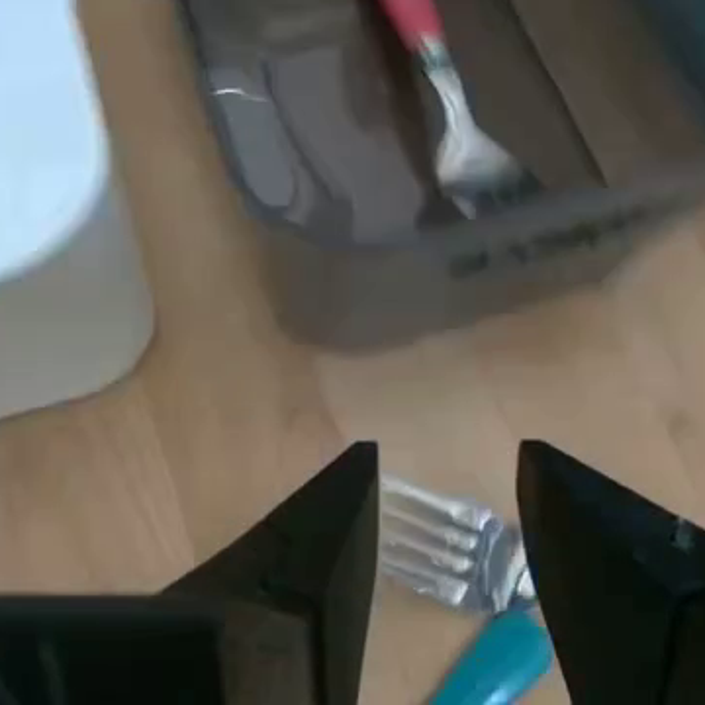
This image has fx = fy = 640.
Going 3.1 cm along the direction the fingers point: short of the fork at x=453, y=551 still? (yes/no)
yes
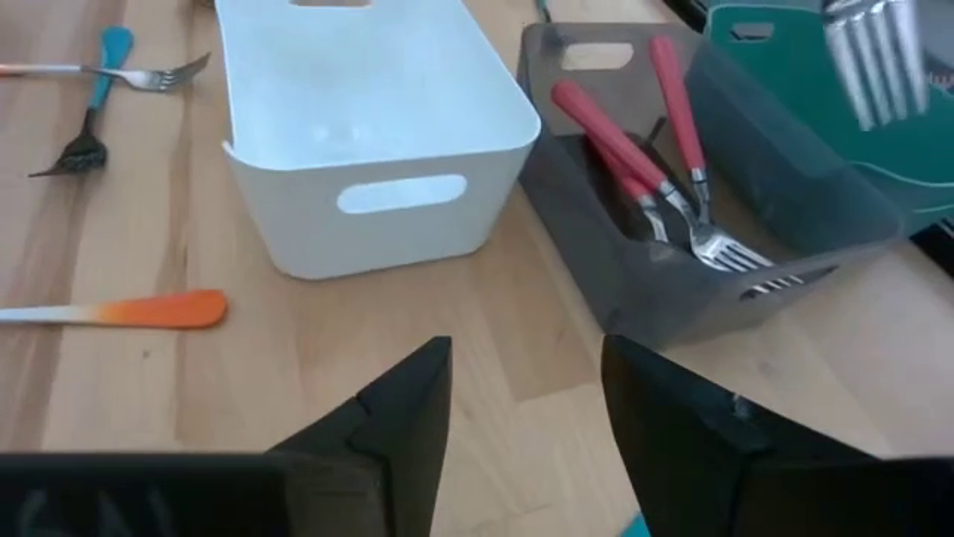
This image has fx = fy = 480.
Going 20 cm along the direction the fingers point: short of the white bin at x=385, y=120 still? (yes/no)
yes
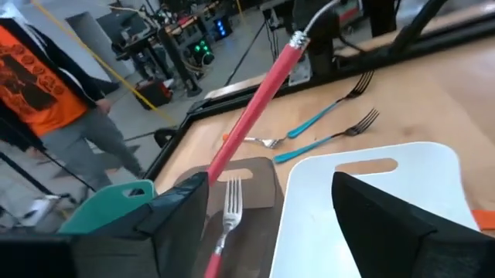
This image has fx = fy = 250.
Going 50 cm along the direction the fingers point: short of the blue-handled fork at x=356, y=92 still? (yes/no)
no
